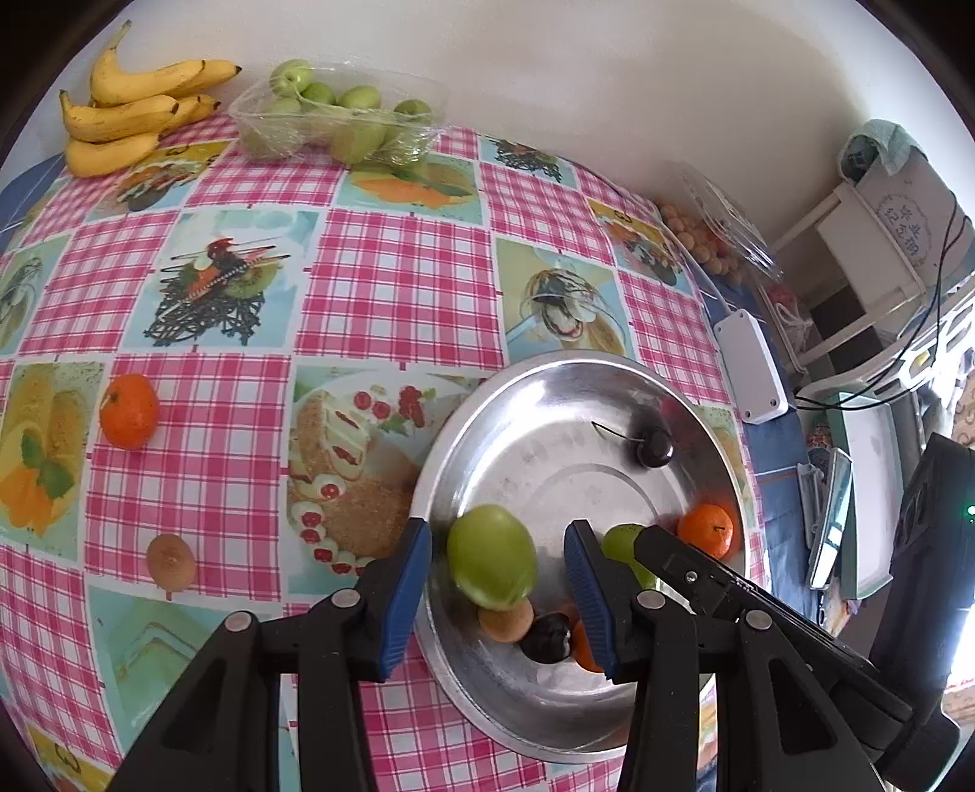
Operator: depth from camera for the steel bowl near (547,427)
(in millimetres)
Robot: 220 millimetres.
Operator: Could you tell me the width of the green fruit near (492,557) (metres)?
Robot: 0.037 metres.
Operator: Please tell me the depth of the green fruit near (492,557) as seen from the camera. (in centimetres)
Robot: 13.9 centimetres.
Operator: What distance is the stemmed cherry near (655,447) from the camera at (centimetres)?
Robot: 23.0 centimetres.
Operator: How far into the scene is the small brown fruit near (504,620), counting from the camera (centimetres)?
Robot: 15.4 centimetres.
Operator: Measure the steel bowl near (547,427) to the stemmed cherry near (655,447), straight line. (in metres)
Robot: 0.076 metres.
